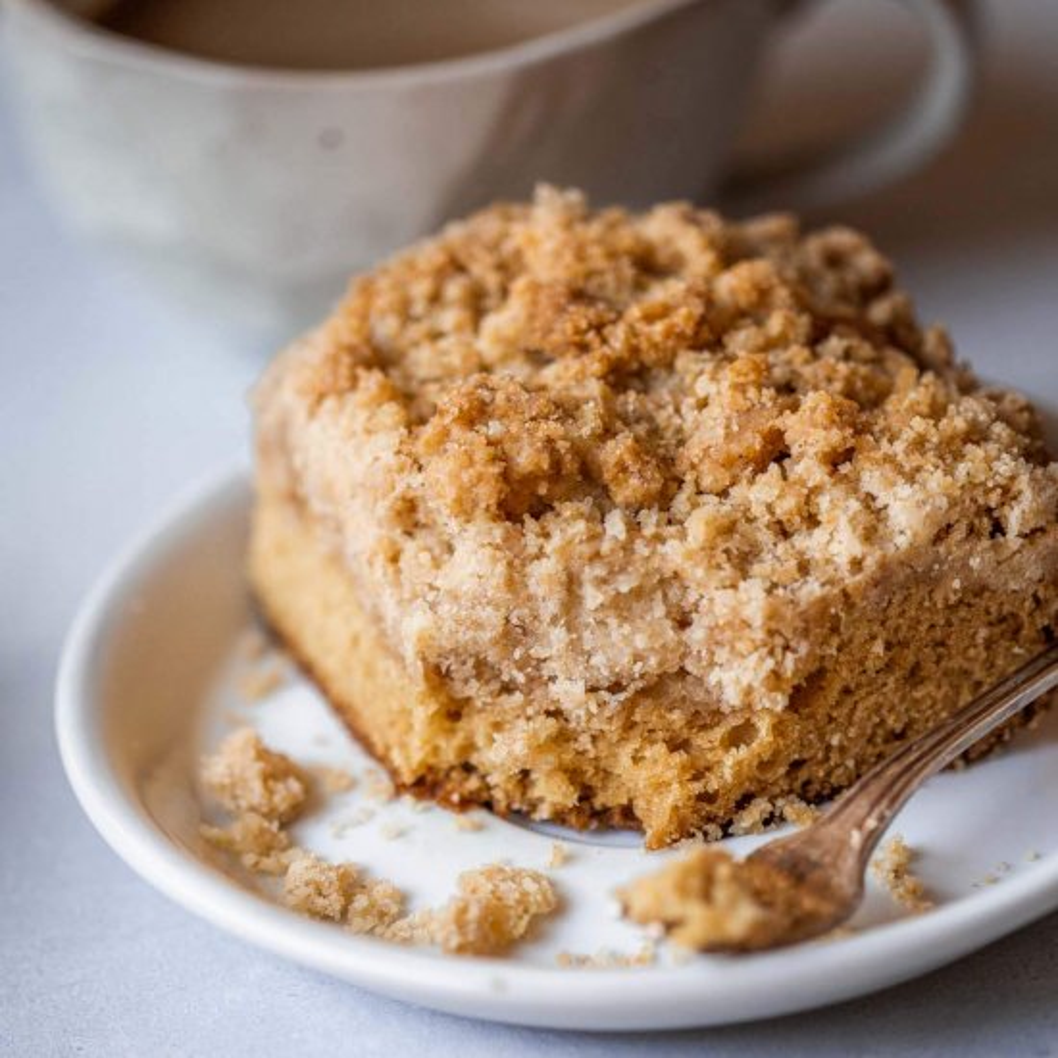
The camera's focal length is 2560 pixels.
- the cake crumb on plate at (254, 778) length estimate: 1.3 cm.
